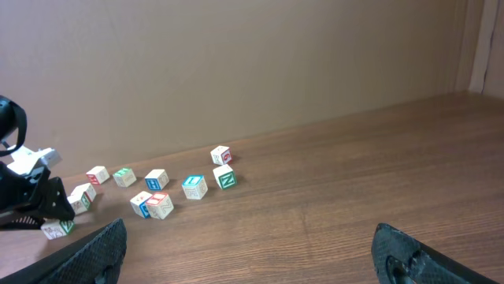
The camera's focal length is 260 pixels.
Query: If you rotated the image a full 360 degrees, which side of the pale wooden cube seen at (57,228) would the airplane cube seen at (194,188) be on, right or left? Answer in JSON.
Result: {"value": "right"}
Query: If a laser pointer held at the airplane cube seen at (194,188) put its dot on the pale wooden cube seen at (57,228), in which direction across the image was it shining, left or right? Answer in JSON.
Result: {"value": "left"}
